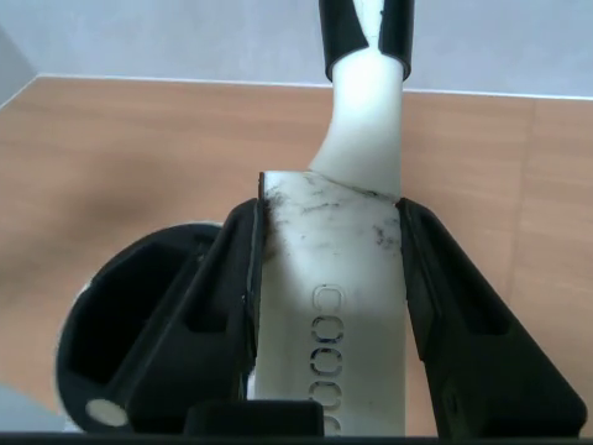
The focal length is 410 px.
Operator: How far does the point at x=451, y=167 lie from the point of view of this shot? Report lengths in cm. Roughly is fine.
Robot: 52 centimetres, roughly.
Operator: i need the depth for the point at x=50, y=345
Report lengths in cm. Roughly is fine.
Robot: It's 49 centimetres away.
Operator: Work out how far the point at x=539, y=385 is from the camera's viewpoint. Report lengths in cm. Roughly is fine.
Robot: Close to 7 centimetres.
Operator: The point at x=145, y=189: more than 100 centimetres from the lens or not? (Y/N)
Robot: N
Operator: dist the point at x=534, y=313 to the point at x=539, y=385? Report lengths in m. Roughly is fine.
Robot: Around 0.38 metres, point to point.
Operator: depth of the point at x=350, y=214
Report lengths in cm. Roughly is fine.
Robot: It's 12 centimetres away.
